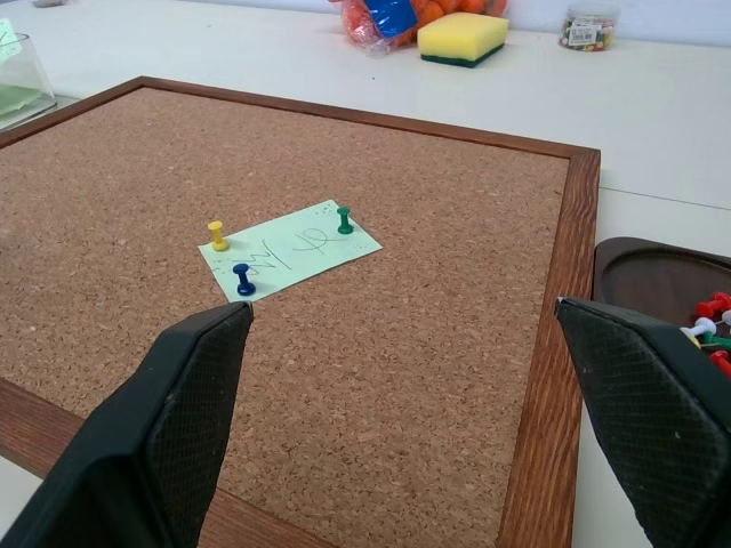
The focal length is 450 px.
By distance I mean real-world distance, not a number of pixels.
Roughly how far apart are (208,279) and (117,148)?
0.163 metres

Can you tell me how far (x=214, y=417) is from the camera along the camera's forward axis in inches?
3.03

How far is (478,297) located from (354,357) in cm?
6.0

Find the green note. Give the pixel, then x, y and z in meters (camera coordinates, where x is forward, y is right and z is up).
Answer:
[291,250], at (0.213, -0.032, 0.012)

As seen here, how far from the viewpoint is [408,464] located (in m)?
0.135

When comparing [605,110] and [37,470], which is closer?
[37,470]

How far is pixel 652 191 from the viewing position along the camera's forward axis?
0.904 feet

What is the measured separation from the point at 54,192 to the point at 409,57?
0.369 metres

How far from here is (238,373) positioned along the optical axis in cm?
9.2

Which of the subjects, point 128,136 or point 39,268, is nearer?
point 39,268

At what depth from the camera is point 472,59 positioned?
1.467ft

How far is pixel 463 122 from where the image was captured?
0.349 m

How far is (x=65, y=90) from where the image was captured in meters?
0.416

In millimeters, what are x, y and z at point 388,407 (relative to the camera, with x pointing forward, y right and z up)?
(149, 10, -44)

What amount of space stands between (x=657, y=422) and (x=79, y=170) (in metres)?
0.316

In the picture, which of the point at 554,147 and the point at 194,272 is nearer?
the point at 194,272

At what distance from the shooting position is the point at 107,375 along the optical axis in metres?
0.160

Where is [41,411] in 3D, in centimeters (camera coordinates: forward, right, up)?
(15.0, -10.7, -4.6)
